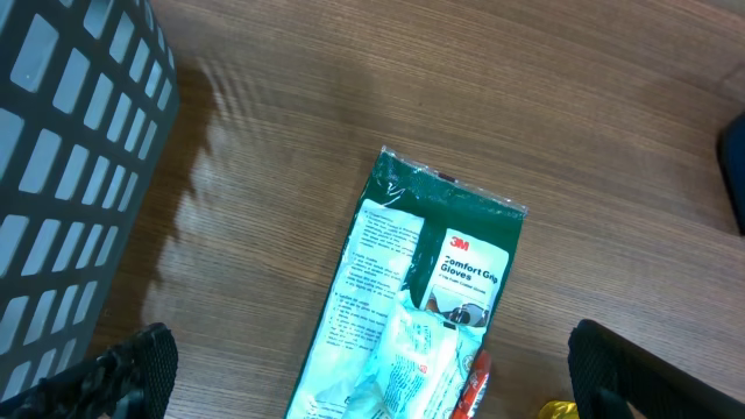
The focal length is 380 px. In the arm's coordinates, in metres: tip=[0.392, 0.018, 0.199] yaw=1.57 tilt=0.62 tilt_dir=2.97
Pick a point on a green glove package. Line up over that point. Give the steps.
Green glove package: at (433, 236)
Spot straight below the gripper: (340, 292)
Error right in the image ≈ 0.073 m
Error up in the image ≈ 0.044 m
Image right, in the arm's axes = (cos(yaw), sin(yaw)) = (cos(1.57), sin(1.57)) = (0.001, 1.000)
Image up, in the arm's axes = (-sin(yaw), cos(yaw)) = (-1.000, 0.001)
Move = error right * image right + error up * image up = 0.073 * (0.001, 1.000) + 0.044 * (-1.000, 0.001) = (-0.044, 0.073) m
Target = tip + move = (0.392, 0.018) + (-0.044, 0.073) = (0.348, 0.091) m
Distance to move = sqrt((-0.044)^2 + 0.073^2) = 0.085 m
Already lined up (within 0.02 m)? 0.085 >= 0.02, so no
